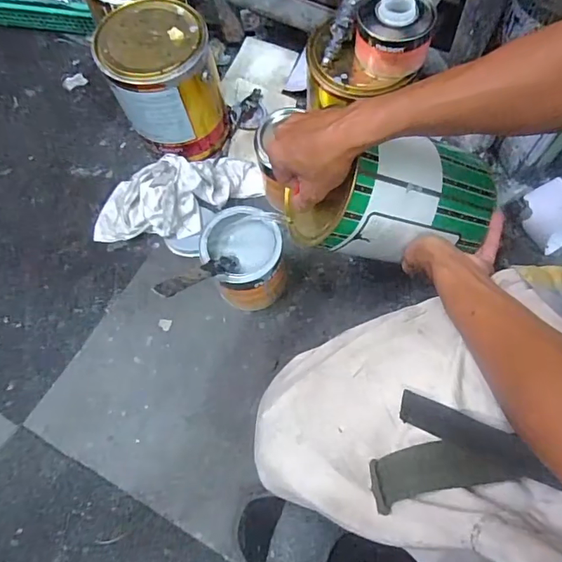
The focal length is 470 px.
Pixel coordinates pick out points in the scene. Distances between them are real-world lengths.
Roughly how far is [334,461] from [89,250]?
544mm

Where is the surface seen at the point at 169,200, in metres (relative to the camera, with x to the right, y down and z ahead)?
(-0.167, -0.123, 0.724)

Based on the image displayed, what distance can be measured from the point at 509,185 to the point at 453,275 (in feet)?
1.449

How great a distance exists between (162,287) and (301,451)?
209mm

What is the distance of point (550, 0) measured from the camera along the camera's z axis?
2.103ft

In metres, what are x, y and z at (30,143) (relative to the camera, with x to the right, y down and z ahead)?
(-0.430, -0.239, 0.837)

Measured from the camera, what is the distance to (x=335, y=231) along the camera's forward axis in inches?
19.29

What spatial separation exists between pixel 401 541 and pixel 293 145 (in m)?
0.345

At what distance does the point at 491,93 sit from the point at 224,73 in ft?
2.105

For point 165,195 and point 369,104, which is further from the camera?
point 165,195

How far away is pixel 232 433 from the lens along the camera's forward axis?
665 mm

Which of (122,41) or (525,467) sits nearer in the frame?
(525,467)

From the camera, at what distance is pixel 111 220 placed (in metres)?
0.763

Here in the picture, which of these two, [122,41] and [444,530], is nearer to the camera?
[444,530]

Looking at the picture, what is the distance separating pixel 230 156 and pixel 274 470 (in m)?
0.557

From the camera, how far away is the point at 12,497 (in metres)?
0.651

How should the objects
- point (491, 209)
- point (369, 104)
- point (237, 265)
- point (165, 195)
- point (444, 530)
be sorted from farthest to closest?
point (165, 195) → point (237, 265) → point (491, 209) → point (369, 104) → point (444, 530)

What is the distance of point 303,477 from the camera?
39.4 centimetres

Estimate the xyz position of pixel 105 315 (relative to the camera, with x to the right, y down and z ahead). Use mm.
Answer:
(-257, 49, 722)

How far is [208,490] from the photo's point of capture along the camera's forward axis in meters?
0.644

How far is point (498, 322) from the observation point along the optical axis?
35.7 centimetres

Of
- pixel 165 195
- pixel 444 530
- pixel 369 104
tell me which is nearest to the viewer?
pixel 444 530

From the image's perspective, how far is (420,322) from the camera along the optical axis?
438mm
